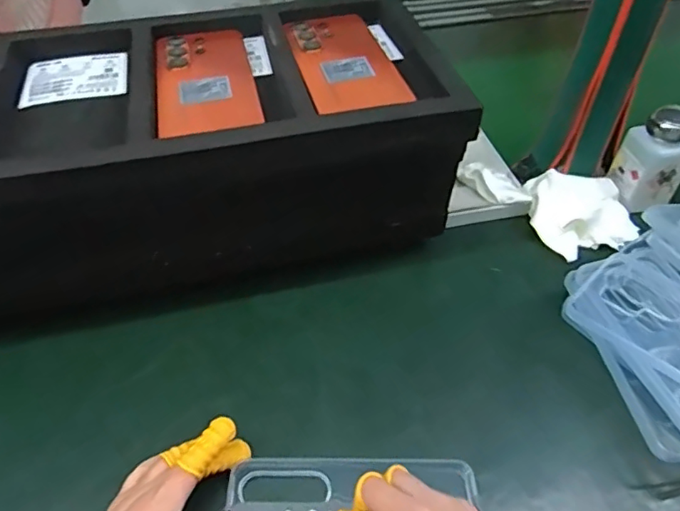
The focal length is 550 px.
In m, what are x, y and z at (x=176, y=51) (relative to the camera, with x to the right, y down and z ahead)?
(-0.143, -0.178, 0.480)

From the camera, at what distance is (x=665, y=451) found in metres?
0.39

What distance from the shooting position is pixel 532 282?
52.3cm

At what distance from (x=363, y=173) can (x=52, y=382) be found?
30.7 cm

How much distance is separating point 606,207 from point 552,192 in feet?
0.18

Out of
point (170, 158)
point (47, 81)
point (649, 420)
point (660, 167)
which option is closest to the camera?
point (170, 158)

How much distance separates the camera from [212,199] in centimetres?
40.5

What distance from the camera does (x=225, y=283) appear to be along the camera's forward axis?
19.81 inches

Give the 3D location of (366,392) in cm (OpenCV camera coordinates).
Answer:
(2.1, 11.2, 45.2)

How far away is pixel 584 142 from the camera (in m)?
0.57

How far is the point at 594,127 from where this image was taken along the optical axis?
1.825 ft

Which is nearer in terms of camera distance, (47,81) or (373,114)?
(373,114)

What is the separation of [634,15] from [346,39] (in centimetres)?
24.8

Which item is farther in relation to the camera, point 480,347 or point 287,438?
point 480,347

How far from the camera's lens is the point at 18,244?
40.7 cm

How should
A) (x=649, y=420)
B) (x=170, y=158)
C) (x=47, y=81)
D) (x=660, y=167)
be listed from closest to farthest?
(x=170, y=158) → (x=649, y=420) → (x=47, y=81) → (x=660, y=167)

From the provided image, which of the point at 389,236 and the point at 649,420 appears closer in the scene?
the point at 649,420

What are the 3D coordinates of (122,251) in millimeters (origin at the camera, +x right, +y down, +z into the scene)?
(-174, -3, 440)

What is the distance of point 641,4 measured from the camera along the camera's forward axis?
46.3 cm

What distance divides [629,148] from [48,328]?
0.58 m

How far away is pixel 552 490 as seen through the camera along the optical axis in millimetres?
386

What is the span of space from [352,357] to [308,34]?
11.60 inches

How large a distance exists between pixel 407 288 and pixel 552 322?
13.2cm
